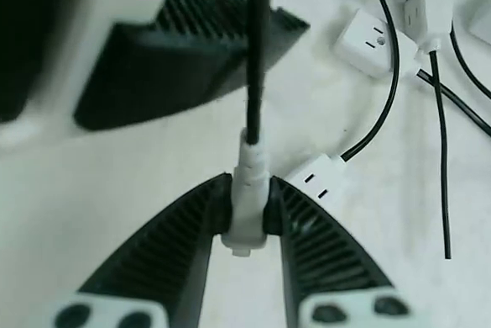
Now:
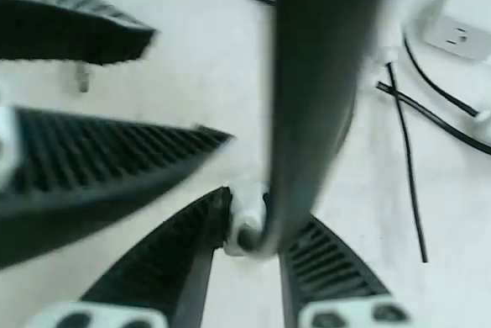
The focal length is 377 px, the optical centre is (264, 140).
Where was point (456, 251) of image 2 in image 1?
[479, 252]
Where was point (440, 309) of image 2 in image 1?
[456, 308]
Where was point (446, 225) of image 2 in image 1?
[471, 225]
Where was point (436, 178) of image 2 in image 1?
[468, 176]
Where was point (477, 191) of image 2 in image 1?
out of view
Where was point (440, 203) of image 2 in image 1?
[468, 201]
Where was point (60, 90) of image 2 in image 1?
hidden
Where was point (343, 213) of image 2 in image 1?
[369, 200]
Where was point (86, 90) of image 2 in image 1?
hidden
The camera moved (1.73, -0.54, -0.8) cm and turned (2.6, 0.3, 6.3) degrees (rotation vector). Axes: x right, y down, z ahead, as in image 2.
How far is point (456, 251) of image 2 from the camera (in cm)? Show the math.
Match in image 1: (479, 252)
Lens distortion: small
Without the rotation = (479, 252) rotated by (-2.6, -0.3, -6.3) degrees = (491, 246)
Shift in x = 491 - 456 = 35 px
Pixels from centre = 491 - 264 = 227 px
Depth = (focal length · move right - pixels from centre · move ahead) / shift = (377 · 1.73 - 227 · (-0.8)) / 35 = (652.21 - (-181.6)) / 35 = 833.81 / 35 = 23.8 cm
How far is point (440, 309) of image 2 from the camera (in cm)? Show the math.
Match in image 1: (456, 308)
Lens distortion: small
Without the rotation = (456, 308) rotated by (-2.6, -0.3, -6.3) degrees = (476, 306)
Shift in x = 476 - 440 = 36 px
Pixels from centre = 476 - 264 = 212 px
Depth = (focal length · move right - pixels from centre · move ahead) / shift = (377 · 1.73 - 212 · (-0.8)) / 36 = (652.21 - (-169.6)) / 36 = 821.81 / 36 = 22.8 cm
